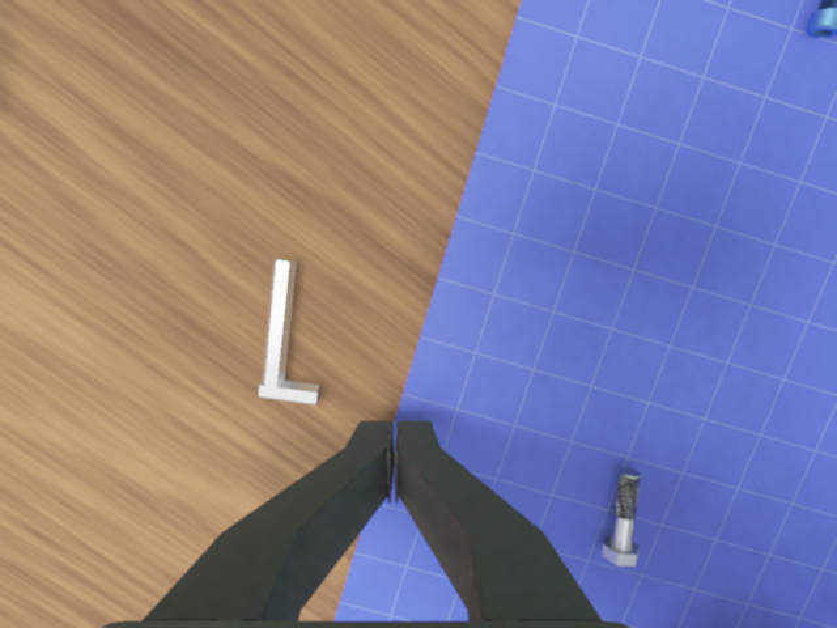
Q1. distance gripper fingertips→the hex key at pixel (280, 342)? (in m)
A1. Approximately 0.043 metres.

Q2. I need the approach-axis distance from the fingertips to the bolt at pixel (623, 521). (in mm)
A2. 7 millimetres along the approach axis.

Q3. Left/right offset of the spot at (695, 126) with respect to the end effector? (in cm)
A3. About 8.0 centimetres to the right, I think.

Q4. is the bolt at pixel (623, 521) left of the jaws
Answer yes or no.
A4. no

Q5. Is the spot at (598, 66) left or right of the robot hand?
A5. It's right for the spot at (598, 66).

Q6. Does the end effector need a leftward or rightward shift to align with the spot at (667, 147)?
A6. Hmm, right.

